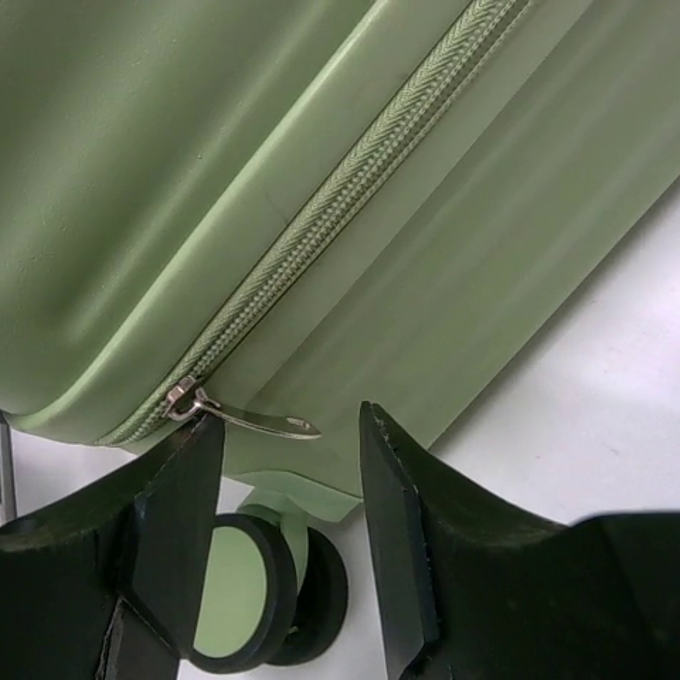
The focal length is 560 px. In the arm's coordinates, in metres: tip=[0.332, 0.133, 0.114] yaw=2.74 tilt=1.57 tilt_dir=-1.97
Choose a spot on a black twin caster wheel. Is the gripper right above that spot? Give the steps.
Black twin caster wheel: pixel (255, 622)
Going straight down, the gripper lands at: (286, 402)
Gap right in the picture ≈ -0.058 m
Gap up in the picture ≈ -0.038 m
Picture right, in the arm's axes = (cos(yaw), sin(yaw)) = (cos(2.74), sin(2.74)) = (-0.920, 0.391)
Picture up, in the arm's axes = (-sin(yaw), cos(yaw)) = (-0.391, -0.920)
Move = gap right × picture right + gap up × picture up = -0.058 × (-0.920, 0.391) + (-0.038) × (-0.391, -0.920) = (0.068, 0.012) m
Target = tip + move = (0.332, 0.133) + (0.068, 0.012) = (0.400, 0.145) m
Distance to move = √(0.068² + 0.012²) = 0.069 m
Lined up (within 0.02 m)? 0.069 ≥ 0.02, so no
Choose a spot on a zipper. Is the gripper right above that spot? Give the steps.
Zipper: pixel (475, 36)
Going straight down, the gripper lands at: (286, 402)
Gap right in the picture ≈ 0.080 m
Gap up in the picture ≈ 0.045 m
Picture right, in the arm's axes = (cos(yaw), sin(yaw)) = (cos(2.74), sin(2.74)) = (-0.920, 0.391)
Picture up, in the arm's axes = (-sin(yaw), cos(yaw)) = (-0.391, -0.920)
Move = gap right × picture right + gap up × picture up = 0.080 × (-0.920, 0.391) + 0.045 × (-0.391, -0.920) = (-0.091, -0.010) m
Target = tip + move = (0.332, 0.133) + (-0.091, -0.010) = (0.241, 0.123) m
Distance to move = √((-0.091)² + (-0.010)²) = 0.092 m
Lined up (within 0.02 m)? 0.092 ≥ 0.02, so no
